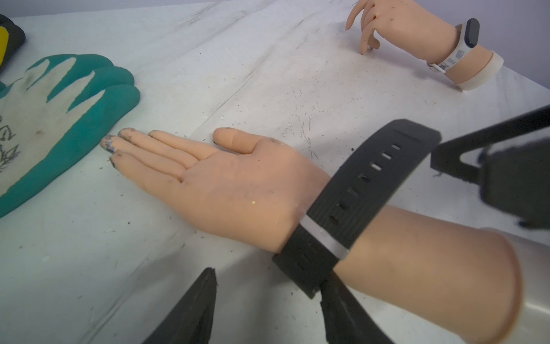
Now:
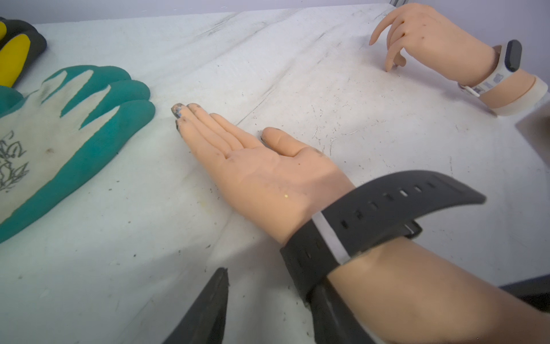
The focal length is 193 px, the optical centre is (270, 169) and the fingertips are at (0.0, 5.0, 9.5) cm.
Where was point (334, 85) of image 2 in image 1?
[313, 68]
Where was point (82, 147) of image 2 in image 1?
[70, 129]
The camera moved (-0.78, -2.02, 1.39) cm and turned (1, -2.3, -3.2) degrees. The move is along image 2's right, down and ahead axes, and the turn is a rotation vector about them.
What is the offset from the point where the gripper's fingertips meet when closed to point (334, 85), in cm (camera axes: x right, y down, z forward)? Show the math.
In image 1: (313, 68)
Lens distortion: small, but non-square pixels can throw off triangulation
Depth ~ 26.4 cm
Right of the camera ~ 8.8 cm
Down from the camera ~ -10.7 cm
From the fingertips = (right, down, depth) - fingertips = (8.8, -10.7, 26.4) - (0.0, 5.0, 9.5) = (8.8, -15.7, 16.9) cm
Would closing now pinch that exact spot? no
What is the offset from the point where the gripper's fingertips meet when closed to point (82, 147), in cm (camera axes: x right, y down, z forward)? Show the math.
In image 1: (70, 129)
Lens distortion: small
Corrected for the turn = (70, 129) rotated by (-1, 2.3, 3.2) degrees = (88, 124)
Disparity in y = 124 - 147 = -23 px
Pixels from centre = 124 - 169 = -45 px
Depth = (focal length * move down - pixels from centre * move ahead) / disparity = (193 * (-2.02) - (-45) * 1.39) / (-23) = (-389.86 - (-62.55)) / (-23) = -327.31 / (-23) = 14.2 cm
Right of the camera = (x - centre x) * depth / focal length = (82 - 270) * 14.2 / 193 = -13.8 cm
Down from the camera = (y - centre y) * depth / focal length = (147 - 169) * 14.2 / 193 = -1.6 cm
From the fingertips = (right, down, depth) - fingertips = (-13.8, -1.6, 14.2) - (0.0, 5.0, 9.5) = (-13.8, -6.6, 4.7) cm
Would closing now pinch that exact spot? no
